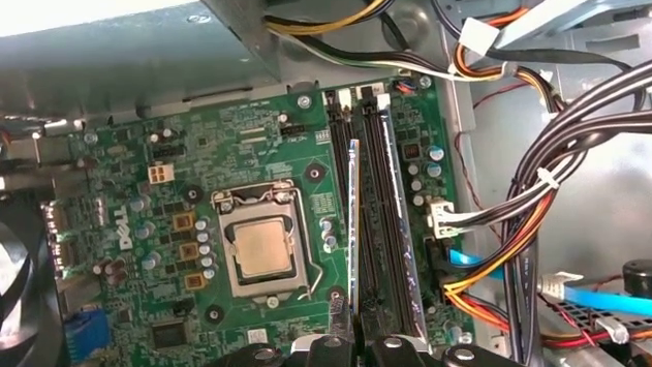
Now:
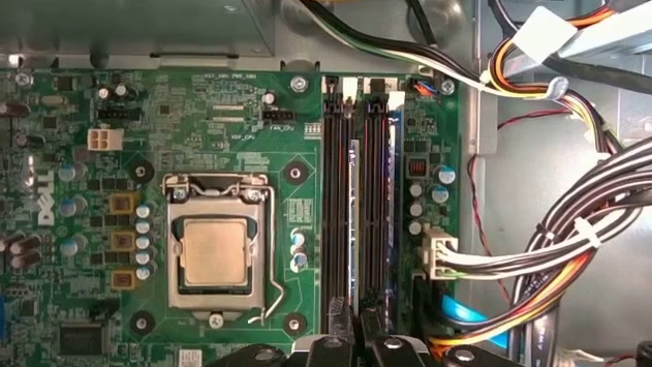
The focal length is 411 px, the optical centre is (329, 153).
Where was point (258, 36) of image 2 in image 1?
[266, 71]
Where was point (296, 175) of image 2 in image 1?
[315, 175]
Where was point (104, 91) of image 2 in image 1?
[155, 136]
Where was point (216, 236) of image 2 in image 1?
[261, 234]
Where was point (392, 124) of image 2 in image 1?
[384, 120]
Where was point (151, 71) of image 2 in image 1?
[186, 114]
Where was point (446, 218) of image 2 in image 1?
[444, 189]
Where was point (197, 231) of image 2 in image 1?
[245, 233]
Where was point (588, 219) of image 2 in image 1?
[547, 167]
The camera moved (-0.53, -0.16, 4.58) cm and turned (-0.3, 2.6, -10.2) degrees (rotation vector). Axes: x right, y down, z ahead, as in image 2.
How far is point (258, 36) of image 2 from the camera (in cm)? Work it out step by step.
In image 1: (266, 71)
Lens distortion: small
With the camera's turn undone = (266, 71) rotated by (0.3, -2.6, 10.2) degrees = (263, 57)
Disparity in y = 57 - 36 = 21 px
Pixels from centre = 57 - 153 = -96 px
Depth = (focal length * move down - pixels from centre * move ahead) / disparity = (411 * (-0.16) - (-96) * 4.58) / 21 = (-65.76 - (-439.68)) / 21 = 373.92 / 21 = 17.8 cm
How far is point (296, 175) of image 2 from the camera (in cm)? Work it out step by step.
In image 1: (315, 175)
Lens distortion: small
With the camera's turn undone = (315, 175) rotated by (0.3, -2.6, 10.2) degrees = (293, 168)
Disparity in y = 168 - 175 = -7 px, too small to triangulate
Estimated depth ~ 20.2 cm
